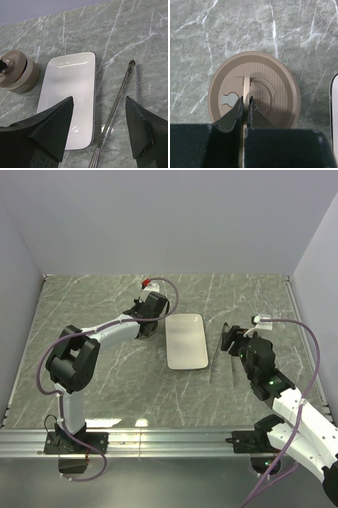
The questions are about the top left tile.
Question: Left/right offset of the tin at (23, 79) with respect to the end effector? Reply in plain English.
Answer: Maybe 22.3 centimetres left.

Question: Approach-axis distance from fingertips to the tin at (23, 79), please. Reply in plain English.
Answer: Close to 17.4 centimetres.

